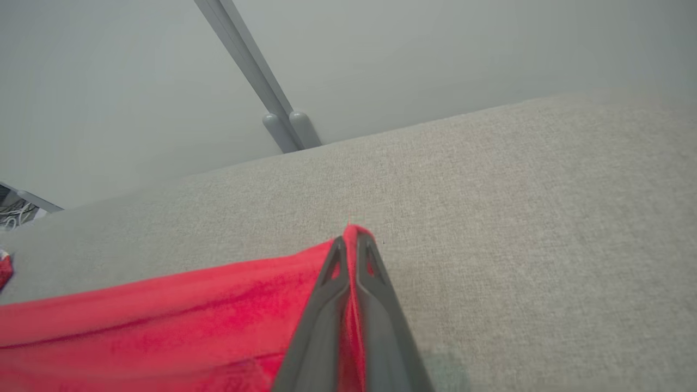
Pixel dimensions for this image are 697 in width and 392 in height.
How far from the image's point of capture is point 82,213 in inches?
14.07

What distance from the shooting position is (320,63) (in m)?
0.451

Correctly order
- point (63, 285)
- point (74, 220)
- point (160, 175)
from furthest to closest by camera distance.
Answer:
point (160, 175), point (74, 220), point (63, 285)

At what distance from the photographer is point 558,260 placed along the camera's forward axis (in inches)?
6.38

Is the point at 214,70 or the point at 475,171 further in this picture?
the point at 214,70

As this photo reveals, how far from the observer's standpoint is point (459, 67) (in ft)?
1.432

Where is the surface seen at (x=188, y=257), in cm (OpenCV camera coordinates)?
(-14.5, 3.5, 24.1)

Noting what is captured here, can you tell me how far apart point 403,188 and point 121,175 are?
0.881 m

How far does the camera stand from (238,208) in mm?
262

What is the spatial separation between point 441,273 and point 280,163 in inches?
7.98

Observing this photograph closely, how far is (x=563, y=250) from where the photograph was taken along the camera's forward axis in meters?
0.164

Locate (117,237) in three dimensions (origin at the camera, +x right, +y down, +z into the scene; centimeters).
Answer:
(-25.7, 2.1, 29.2)

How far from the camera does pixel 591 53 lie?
39.4cm

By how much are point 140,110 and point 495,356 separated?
29.17 inches

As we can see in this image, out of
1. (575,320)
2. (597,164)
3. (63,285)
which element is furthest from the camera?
(63,285)

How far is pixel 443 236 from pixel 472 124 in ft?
0.408

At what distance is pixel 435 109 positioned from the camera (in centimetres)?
50.9

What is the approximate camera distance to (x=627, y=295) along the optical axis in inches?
5.64

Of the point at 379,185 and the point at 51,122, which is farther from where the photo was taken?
the point at 51,122

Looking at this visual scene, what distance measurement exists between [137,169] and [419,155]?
0.816 meters

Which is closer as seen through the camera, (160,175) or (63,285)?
(63,285)

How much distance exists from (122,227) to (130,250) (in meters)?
0.050

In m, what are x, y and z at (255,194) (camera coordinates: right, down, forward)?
(-0.093, -0.024, 0.269)
